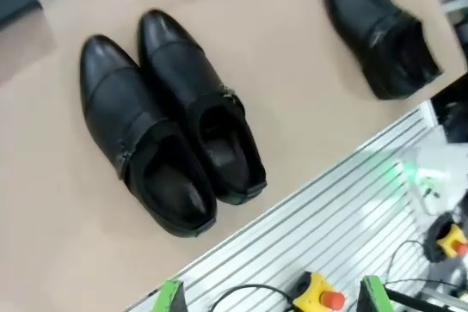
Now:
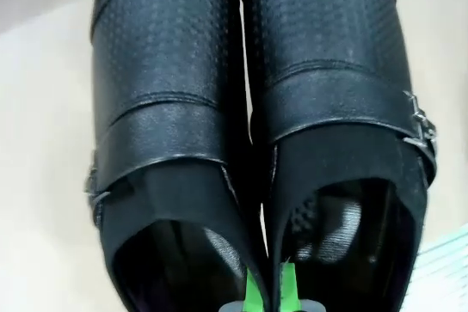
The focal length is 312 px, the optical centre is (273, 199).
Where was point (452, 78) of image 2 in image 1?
[313, 36]
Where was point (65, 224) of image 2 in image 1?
[65, 228]
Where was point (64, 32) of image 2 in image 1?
[30, 89]
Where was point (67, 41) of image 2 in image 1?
[34, 95]
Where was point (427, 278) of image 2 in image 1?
[370, 205]
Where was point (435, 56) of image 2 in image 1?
[294, 25]
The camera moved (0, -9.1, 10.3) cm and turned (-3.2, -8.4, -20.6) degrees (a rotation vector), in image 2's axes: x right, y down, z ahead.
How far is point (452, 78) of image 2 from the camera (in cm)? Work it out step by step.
In image 1: (313, 36)
Lens distortion: too large to triangulate
Depth by eye ≈ 32.9 cm
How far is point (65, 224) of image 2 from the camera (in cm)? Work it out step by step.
In image 1: (65, 228)
Lens distortion: too large to triangulate
Depth by eye ≈ 25.3 cm
